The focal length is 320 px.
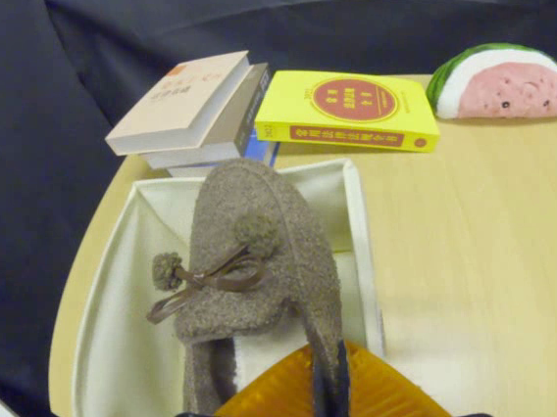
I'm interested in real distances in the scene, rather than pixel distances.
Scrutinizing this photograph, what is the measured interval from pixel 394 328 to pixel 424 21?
28.50 inches

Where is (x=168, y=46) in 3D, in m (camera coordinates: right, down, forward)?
(-0.309, -0.465, 0.674)

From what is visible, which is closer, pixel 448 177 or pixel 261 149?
pixel 448 177

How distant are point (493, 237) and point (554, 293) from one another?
11.0 cm

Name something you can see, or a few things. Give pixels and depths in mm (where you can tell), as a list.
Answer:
- storage box (120, 307): 215 mm
- worktop (542, 257): 265 mm
- yellow book (349, 110): 430 mm
- shoe (257, 257)
- watermelon plush (504, 84): 364 mm

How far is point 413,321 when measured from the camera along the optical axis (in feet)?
0.878

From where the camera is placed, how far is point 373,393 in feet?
0.295

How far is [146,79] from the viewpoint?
75.8 cm

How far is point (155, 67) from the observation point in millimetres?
724

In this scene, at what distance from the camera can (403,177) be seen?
1.295ft

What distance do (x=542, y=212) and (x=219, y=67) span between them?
589 millimetres

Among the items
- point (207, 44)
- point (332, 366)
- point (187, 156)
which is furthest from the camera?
point (207, 44)

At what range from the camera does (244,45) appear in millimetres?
668

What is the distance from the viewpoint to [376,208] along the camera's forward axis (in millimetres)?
369

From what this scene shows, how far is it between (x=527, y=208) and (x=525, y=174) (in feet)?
0.260

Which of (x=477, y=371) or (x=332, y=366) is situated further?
(x=477, y=371)

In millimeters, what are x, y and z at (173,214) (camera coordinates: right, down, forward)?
(-97, 7, 278)

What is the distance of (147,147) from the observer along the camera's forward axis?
0.430 metres
